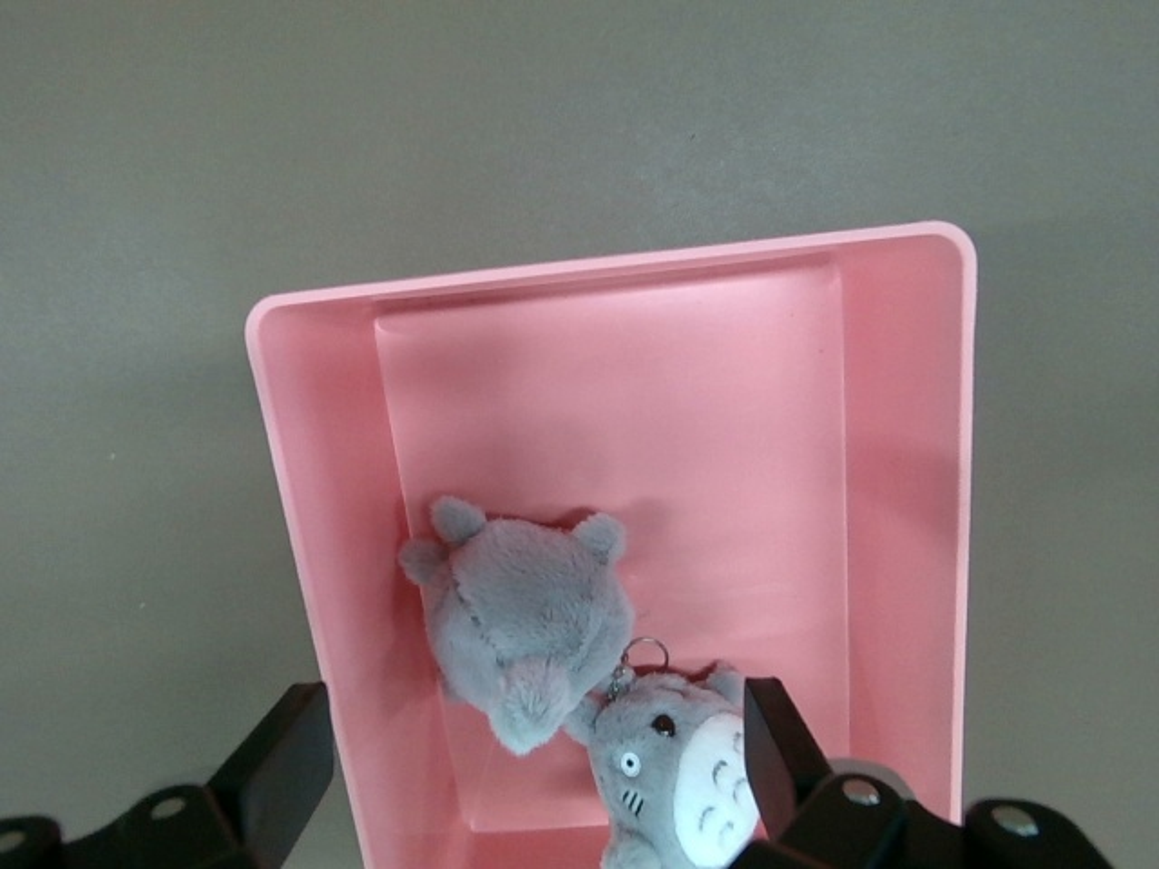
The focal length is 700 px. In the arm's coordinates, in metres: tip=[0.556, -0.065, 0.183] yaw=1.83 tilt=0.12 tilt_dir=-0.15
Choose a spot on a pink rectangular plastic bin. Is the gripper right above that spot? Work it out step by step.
Pink rectangular plastic bin: pixel (757, 399)
Going straight down, the gripper lands at: (576, 473)
Error right in the picture ≈ 0.086 m
Error up in the picture ≈ 0.037 m
Picture right, in the arm's axes = (cos(yaw), sin(yaw)) = (cos(1.83), sin(1.83)) = (-0.256, 0.967)
Picture up, in the arm's axes = (-sin(yaw), cos(yaw)) = (-0.967, -0.256)
Move = error right · picture right + error up · picture up = 0.086 · (-0.256, 0.967) + 0.037 · (-0.967, -0.256) = (-0.058, 0.074) m
Target = tip + move = (0.556, -0.065) + (-0.058, 0.074) = (0.498, 0.009) m
Distance to move = √((-0.058)² + 0.074²) = 0.094 m
Lined up (within 0.02 m)? 0.094 ≥ 0.02, so no
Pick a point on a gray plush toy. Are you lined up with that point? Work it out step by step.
Gray plush toy: pixel (526, 601)
Going straight down, the gripper lands at: (576, 473)
Error right in the picture ≈ -0.018 m
Error up in the picture ≈ -0.037 m
Picture right, in the arm's axes = (cos(yaw), sin(yaw)) = (cos(1.83), sin(1.83)) = (-0.256, 0.967)
Picture up, in the arm's axes = (-sin(yaw), cos(yaw)) = (-0.967, -0.256)
Move = error right · picture right + error up · picture up = -0.018 · (-0.256, 0.967) + (-0.037) · (-0.967, -0.256) = (0.040, -0.008) m
Target = tip + move = (0.556, -0.065) + (0.040, -0.008) = (0.596, -0.073) m
Distance to move = √(0.040² + (-0.008)²) = 0.041 m
Lined up (within 0.02 m)? 0.041 ≥ 0.02, so no
